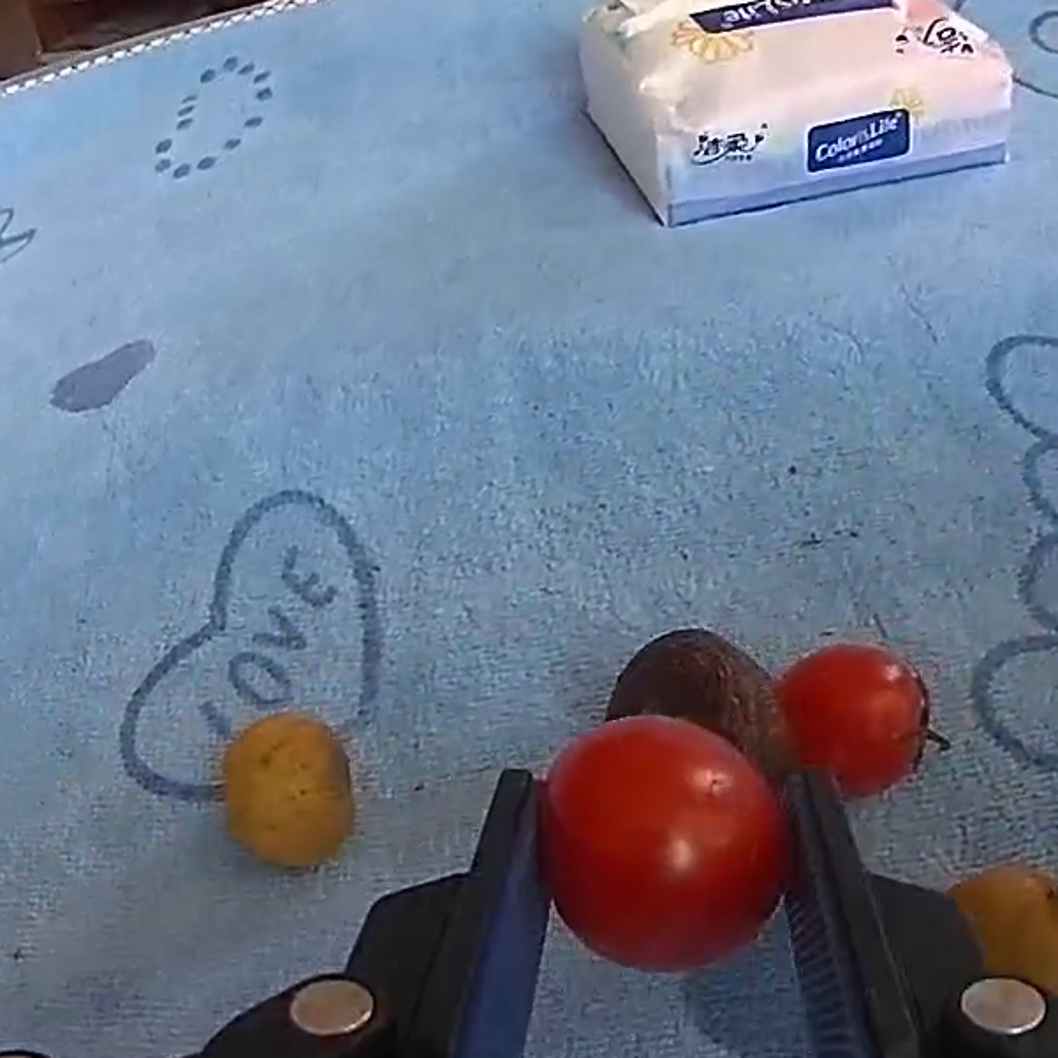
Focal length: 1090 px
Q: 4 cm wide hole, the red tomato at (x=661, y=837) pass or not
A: Yes
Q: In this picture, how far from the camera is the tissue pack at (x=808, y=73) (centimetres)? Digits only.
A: 30.8
